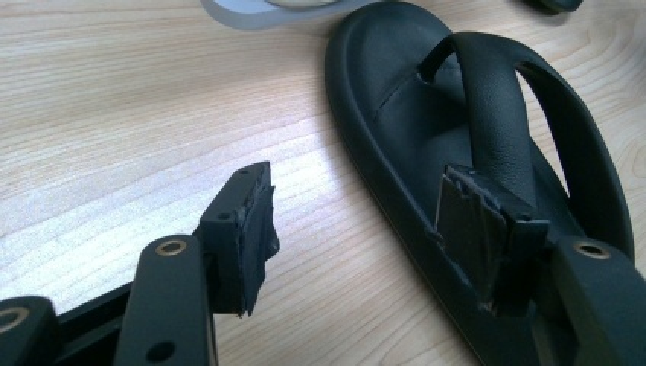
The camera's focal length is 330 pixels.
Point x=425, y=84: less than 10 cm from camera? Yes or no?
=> no
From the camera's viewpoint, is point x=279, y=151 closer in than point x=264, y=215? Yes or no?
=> no
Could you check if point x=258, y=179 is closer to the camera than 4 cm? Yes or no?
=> no
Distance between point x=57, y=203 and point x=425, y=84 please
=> I get 19.5 cm.
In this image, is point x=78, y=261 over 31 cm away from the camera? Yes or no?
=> no
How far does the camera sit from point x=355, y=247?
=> 16.4 cm.
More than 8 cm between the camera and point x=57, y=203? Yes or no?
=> yes
